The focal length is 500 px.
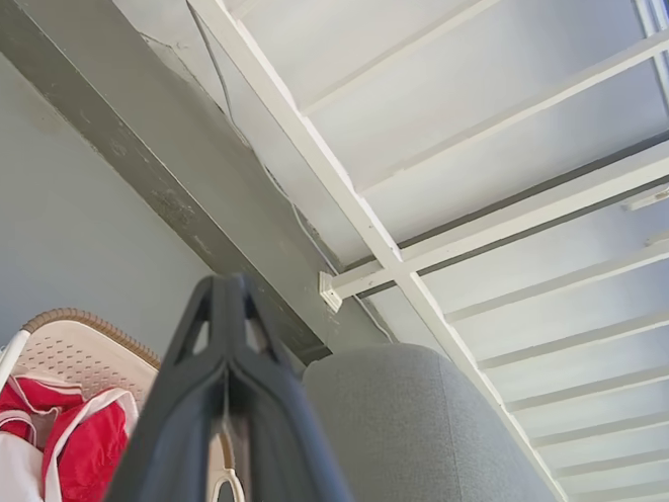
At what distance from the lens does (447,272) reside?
135.3 cm

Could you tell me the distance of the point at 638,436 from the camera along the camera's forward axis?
1.44 m

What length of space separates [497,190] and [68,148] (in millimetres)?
984

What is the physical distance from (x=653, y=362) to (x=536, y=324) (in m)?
0.29

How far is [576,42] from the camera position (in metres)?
1.03

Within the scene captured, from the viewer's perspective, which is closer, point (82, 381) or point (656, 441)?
point (82, 381)

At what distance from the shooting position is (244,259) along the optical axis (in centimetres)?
89.0

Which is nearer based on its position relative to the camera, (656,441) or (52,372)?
(52,372)

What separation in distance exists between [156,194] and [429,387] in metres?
0.52

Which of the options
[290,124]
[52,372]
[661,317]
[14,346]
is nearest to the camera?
[14,346]

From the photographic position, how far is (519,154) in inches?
48.01

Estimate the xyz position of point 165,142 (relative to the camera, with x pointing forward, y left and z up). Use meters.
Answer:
(0.795, 0.280, 0.186)

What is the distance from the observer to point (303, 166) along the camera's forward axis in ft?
3.81

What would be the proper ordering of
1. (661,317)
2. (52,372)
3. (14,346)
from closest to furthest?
(14,346)
(52,372)
(661,317)

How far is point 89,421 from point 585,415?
132.7 centimetres

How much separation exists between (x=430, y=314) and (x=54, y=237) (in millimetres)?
831

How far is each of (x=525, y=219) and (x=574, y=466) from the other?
87.0 cm

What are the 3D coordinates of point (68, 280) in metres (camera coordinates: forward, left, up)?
(0.583, 0.342, -0.038)

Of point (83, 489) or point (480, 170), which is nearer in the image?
point (83, 489)

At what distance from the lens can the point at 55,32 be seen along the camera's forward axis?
0.64 m

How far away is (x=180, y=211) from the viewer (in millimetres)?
816

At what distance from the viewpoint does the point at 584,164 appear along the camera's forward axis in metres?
1.23

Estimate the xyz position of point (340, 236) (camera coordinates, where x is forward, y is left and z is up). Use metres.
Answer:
(1.290, -0.011, 0.038)
